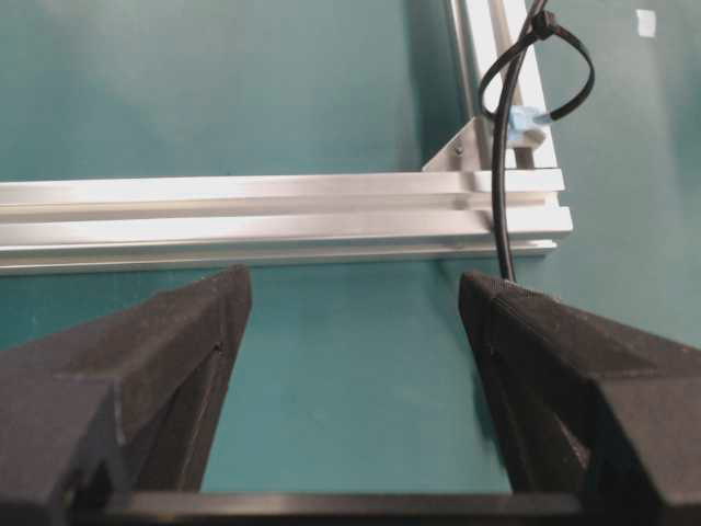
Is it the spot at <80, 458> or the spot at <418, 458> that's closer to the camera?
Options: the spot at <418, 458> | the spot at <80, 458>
the spot at <80, 458>
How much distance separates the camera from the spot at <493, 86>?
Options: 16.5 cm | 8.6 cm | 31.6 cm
31.6 cm
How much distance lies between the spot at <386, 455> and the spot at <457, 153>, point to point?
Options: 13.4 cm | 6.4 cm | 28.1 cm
13.4 cm
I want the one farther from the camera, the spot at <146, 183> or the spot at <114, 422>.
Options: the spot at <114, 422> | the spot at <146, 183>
the spot at <146, 183>
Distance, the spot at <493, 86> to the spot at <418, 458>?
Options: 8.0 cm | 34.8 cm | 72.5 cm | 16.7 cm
16.7 cm
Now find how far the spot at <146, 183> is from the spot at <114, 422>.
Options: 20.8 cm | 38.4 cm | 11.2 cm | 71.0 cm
20.8 cm
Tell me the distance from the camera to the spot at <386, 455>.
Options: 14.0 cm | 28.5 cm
28.5 cm
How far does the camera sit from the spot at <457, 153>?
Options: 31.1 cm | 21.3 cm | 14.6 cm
31.1 cm
